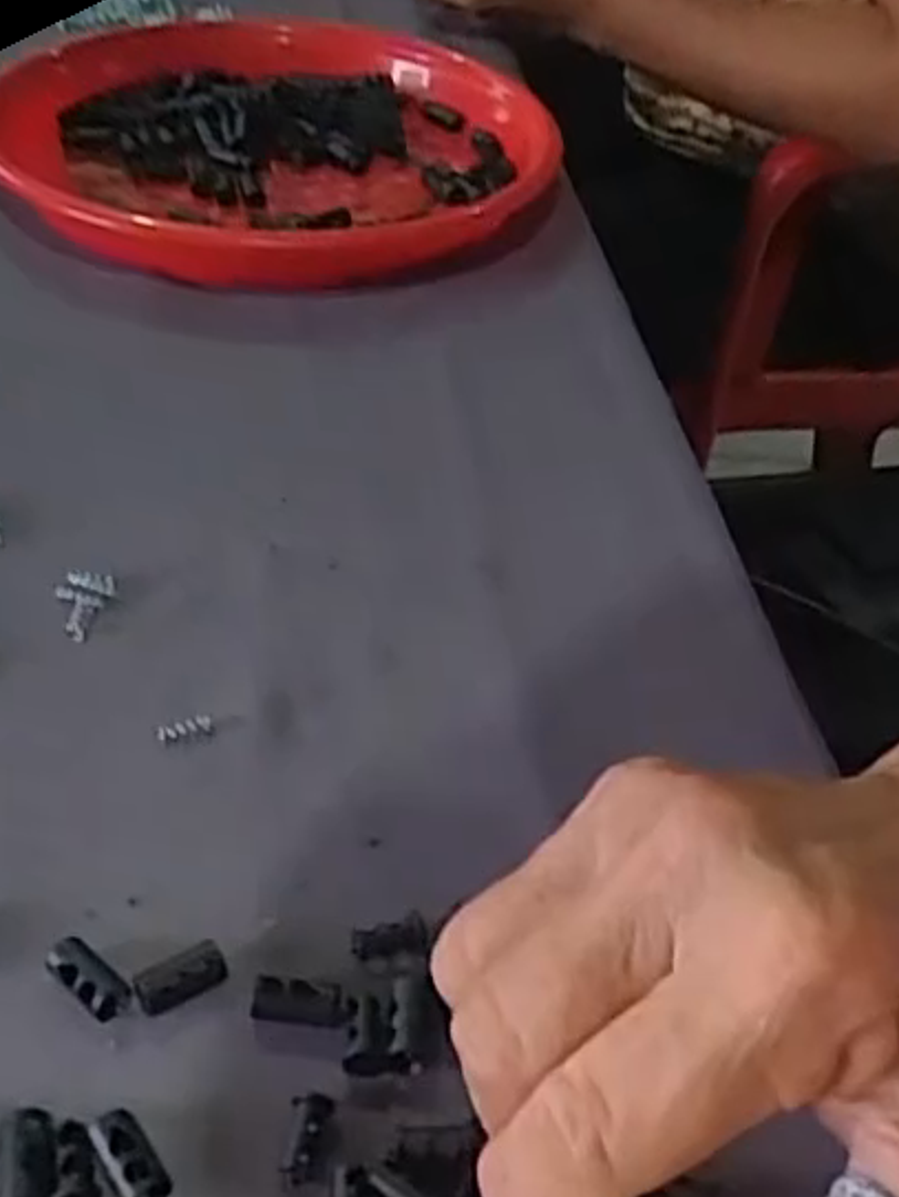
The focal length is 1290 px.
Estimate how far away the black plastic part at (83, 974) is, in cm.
27.5
